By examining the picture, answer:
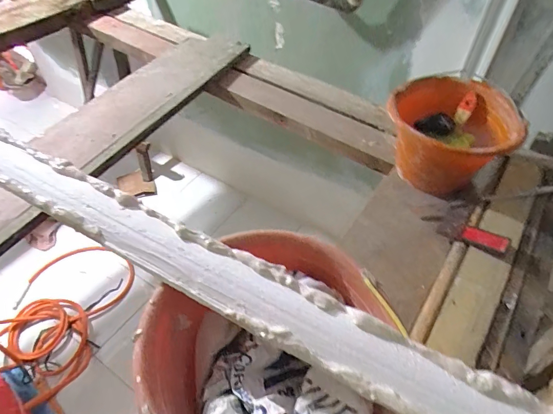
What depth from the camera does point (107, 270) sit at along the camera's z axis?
76.79 inches

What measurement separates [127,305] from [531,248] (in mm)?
1730

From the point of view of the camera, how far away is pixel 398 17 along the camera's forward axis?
116.8 cm

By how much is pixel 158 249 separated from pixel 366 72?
1.279 metres

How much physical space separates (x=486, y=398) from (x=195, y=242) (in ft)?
1.078

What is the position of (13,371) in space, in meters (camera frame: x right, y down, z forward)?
(-1.158, 0.724, 1.600)

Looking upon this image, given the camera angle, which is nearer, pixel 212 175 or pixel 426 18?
pixel 426 18

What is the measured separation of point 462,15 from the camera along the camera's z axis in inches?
42.79

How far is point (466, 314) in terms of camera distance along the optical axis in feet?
1.896

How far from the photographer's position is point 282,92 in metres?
1.090

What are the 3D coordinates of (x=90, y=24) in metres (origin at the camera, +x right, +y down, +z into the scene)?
(-0.668, -0.656, 1.307)

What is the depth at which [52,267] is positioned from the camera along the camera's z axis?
2.000m

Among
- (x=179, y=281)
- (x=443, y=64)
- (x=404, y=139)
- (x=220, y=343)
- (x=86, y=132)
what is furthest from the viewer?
(x=443, y=64)

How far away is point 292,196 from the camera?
205.0 centimetres

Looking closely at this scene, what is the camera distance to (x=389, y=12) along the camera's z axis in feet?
3.771

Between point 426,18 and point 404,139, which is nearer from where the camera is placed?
point 404,139

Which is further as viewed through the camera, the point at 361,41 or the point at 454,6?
the point at 361,41

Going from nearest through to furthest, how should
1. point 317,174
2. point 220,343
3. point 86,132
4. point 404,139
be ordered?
point 220,343, point 404,139, point 86,132, point 317,174

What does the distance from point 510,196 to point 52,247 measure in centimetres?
228.0

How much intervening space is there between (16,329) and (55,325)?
0.552 ft

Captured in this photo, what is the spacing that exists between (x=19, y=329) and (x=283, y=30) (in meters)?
1.817

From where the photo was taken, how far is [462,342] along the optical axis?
54.7 centimetres

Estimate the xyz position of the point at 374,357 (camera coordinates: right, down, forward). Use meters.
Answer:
(0.094, 0.144, 0.350)
